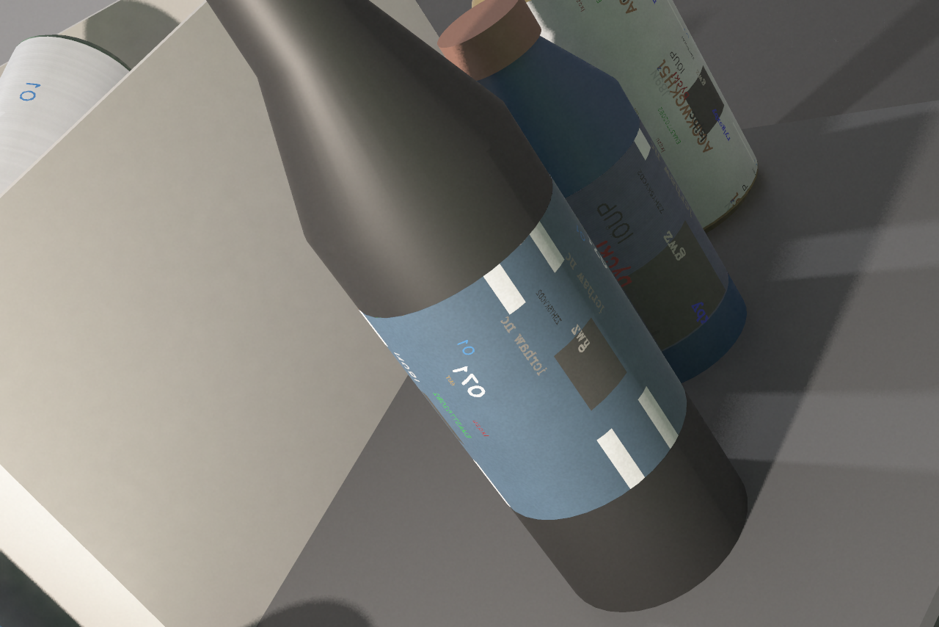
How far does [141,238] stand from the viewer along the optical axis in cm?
43.3

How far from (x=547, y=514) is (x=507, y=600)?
0.200 feet

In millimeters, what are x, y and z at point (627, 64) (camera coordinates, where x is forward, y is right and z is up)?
(444, 57, 90)

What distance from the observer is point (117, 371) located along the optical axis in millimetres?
417

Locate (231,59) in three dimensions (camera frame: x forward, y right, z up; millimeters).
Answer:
(480, -93, 99)

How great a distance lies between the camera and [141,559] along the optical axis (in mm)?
412

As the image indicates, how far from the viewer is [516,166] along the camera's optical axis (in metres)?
0.29

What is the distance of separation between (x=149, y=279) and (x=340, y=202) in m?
0.17

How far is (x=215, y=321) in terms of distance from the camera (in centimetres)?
45.2

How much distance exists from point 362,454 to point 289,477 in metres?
0.04

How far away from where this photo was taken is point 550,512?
1.079ft

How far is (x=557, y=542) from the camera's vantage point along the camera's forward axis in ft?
1.11

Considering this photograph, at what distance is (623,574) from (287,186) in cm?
22.8

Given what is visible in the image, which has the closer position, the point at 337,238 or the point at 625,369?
the point at 337,238

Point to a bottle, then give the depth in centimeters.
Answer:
(607, 180), 38.0 centimeters

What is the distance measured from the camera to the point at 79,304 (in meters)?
0.41

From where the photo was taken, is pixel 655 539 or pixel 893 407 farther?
pixel 893 407

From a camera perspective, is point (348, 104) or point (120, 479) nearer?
point (348, 104)
